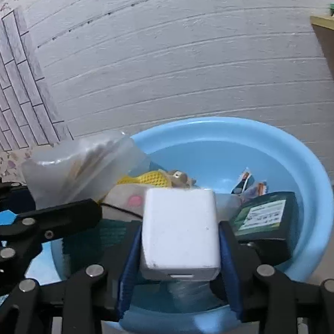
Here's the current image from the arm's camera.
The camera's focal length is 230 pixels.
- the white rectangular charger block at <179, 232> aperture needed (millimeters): 36
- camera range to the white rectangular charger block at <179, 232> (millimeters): 104
